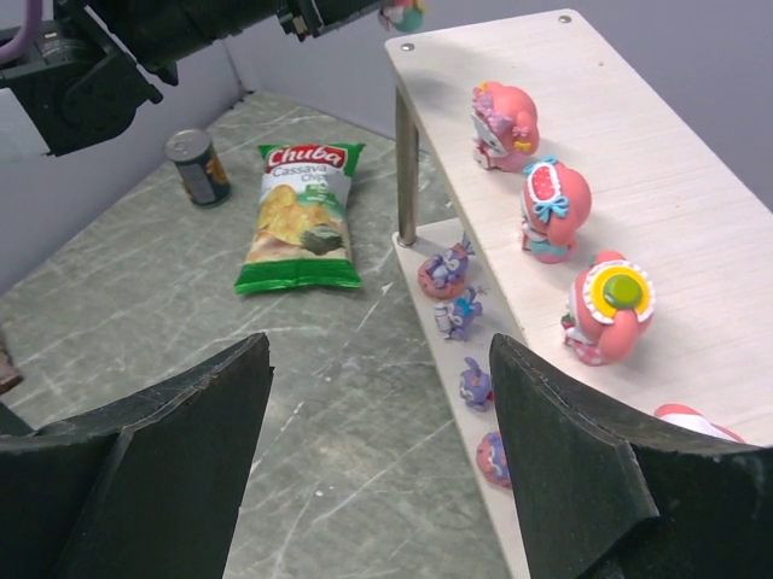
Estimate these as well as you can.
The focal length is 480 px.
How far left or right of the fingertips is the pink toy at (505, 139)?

Right by 7.5 cm

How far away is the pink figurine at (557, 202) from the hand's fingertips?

15.7 cm

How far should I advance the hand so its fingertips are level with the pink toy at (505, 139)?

19.1 cm

